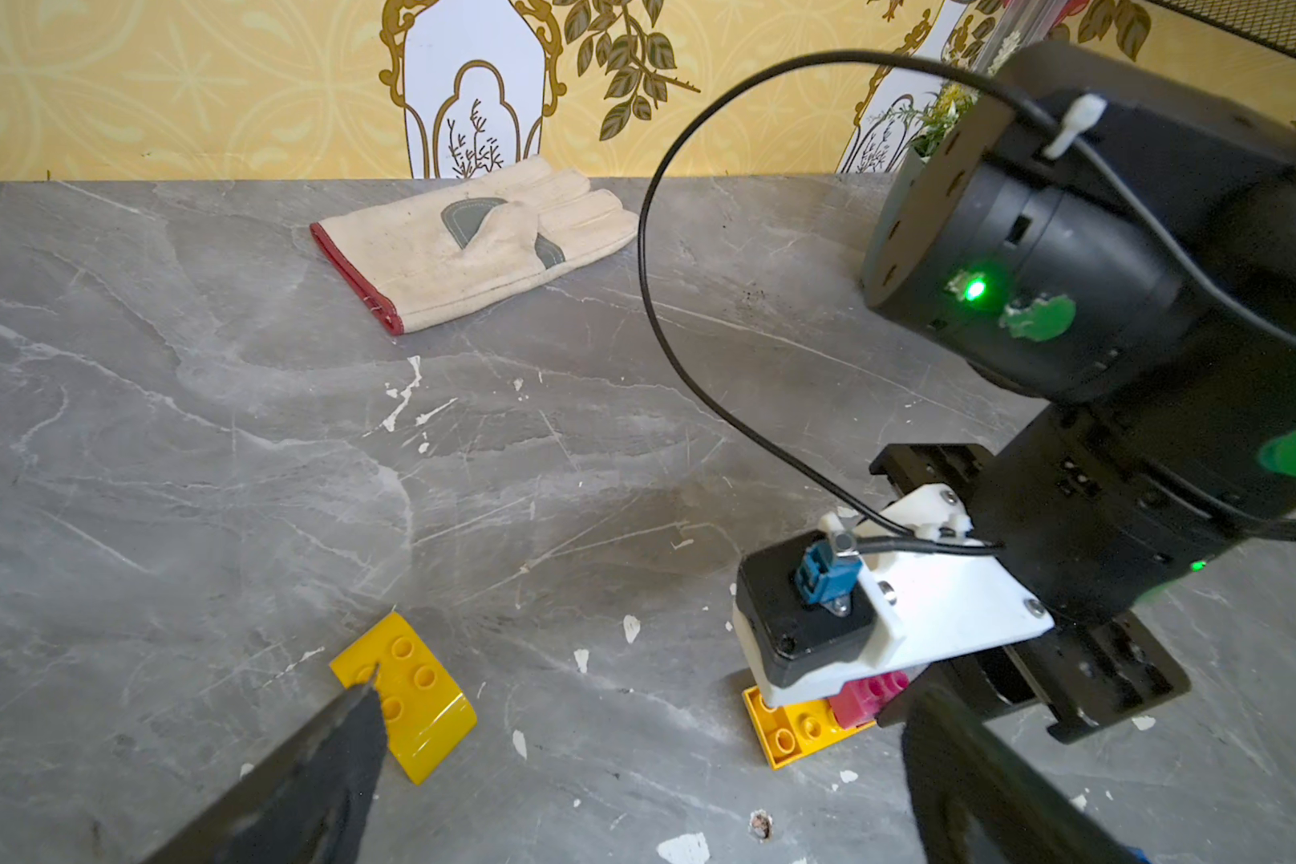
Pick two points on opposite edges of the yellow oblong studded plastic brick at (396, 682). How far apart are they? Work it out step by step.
Real size ≈ 6.0 cm
Opposite edges: (362, 637), (449, 753)
Size in the image = √((449 - 362)² + (753 - 637)²) = 145 px
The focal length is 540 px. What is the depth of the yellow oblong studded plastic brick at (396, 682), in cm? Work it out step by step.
Depth = focal length · real size / size in the image = 540 · 6.0 / 145 = 22.3 cm
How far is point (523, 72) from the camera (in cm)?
49.5
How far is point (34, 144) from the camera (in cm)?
38.9
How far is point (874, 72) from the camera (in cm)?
66.1
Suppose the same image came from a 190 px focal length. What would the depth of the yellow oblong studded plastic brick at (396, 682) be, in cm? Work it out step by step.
Depth = focal length · real size / size in the image = 190 · 6.0 / 145 = 7.9 cm
